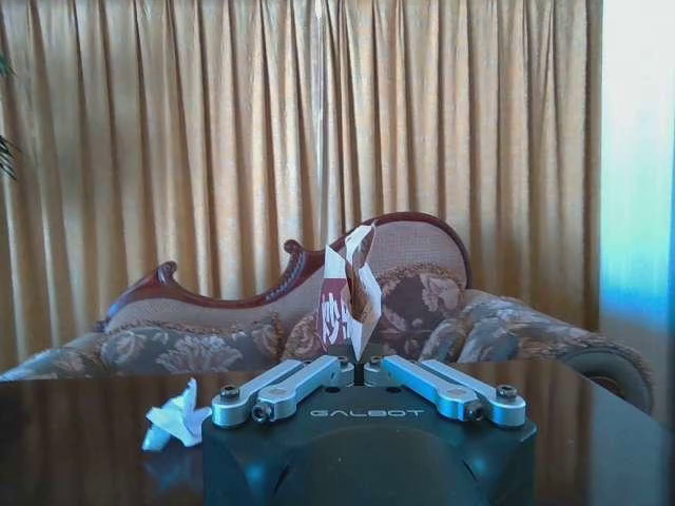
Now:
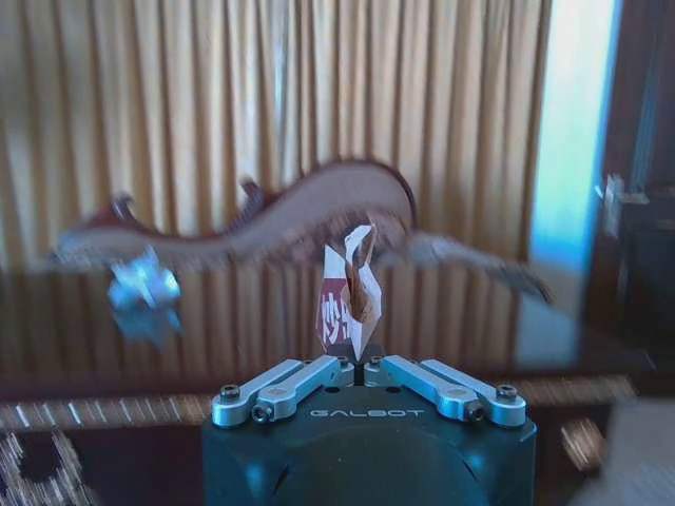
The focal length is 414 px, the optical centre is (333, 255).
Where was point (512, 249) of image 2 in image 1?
[576, 300]
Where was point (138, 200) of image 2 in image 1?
[182, 267]
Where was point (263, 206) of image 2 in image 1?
[305, 265]
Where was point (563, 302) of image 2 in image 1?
[654, 362]
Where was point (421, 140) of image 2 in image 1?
[468, 189]
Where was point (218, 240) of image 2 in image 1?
[262, 305]
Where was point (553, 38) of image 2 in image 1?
[606, 76]
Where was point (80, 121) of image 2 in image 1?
[129, 189]
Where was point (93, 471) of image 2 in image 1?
out of view
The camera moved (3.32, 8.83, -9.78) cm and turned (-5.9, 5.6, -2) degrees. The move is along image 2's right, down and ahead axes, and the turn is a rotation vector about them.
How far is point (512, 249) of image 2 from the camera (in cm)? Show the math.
Same point in image 1: (576, 300)
Lens distortion: small
Without the rotation = (576, 300) rotated by (5.9, -5.6, 2) degrees = (522, 263)
Disparity in y = 263 − 249 = 14 px
Pixels from centre = 263 − 255 = 8 px
Depth = (focal length × move down − pixels from centre × move ahead) / disparity = (414 × 8.83 − 8 × (-9.78)) / 14 = (3655.62 − (-78.24)) / 14 = 3733.86 / 14 = 266.7 cm
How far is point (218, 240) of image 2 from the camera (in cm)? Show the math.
Same point in image 1: (262, 305)
Lens distortion: small
Without the rotation = (262, 305) rotated by (5.9, -5.6, 2) degrees = (219, 259)
Disparity in y = 259 − 240 = 19 px
Pixels from centre = 259 − 255 = 4 px
Depth = (focal length × move down − pixels from centre × move ahead) / disparity = (414 × 8.83 − 4 × (-9.78)) / 19 = (3655.62 − (-39.12)) / 19 = 3694.74 / 19 = 194.5 cm
